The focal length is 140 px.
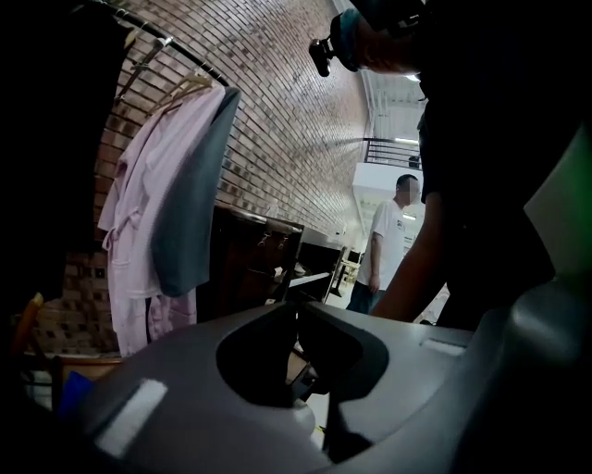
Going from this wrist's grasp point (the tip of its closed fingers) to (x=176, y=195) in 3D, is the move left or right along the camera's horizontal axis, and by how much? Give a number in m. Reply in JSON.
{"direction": "left", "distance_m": 0.224}

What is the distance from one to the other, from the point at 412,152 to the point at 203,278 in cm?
436.3

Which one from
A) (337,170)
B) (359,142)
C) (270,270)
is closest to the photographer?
(270,270)

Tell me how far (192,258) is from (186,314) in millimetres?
226

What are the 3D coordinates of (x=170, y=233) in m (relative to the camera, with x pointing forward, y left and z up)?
(0.207, 0.231, 0.004)

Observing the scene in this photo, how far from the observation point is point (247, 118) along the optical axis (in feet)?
2.201

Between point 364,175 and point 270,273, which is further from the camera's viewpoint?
point 364,175

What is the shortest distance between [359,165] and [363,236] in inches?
139.29

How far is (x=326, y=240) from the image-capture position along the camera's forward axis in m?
0.900

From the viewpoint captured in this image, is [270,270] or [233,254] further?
[270,270]

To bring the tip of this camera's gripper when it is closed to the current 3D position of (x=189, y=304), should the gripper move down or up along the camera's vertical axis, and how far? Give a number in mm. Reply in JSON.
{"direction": "down", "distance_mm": 152}

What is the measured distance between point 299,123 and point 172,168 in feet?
4.113

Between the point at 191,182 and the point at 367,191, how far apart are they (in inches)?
137.91

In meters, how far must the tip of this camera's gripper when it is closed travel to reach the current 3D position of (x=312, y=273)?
0.886

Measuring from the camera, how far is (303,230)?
634 millimetres

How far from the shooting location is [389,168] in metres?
2.578

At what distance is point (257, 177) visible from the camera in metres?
0.889

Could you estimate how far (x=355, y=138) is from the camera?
8.106 ft

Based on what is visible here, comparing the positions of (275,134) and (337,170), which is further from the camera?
(337,170)

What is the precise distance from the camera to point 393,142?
2.722 metres

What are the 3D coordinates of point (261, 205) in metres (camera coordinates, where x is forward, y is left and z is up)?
(0.986, 0.252, 0.224)

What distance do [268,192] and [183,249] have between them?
857 mm

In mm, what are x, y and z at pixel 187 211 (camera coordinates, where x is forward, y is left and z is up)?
(228, 209, 47)

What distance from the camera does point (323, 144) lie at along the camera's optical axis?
1.477 m

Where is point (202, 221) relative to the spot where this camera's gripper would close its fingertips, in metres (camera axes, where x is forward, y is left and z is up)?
(0.155, 0.208, 0.083)

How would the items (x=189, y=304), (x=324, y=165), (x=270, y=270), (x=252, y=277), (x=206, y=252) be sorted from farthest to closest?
(x=324, y=165), (x=270, y=270), (x=252, y=277), (x=189, y=304), (x=206, y=252)

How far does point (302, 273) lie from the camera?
0.911 meters
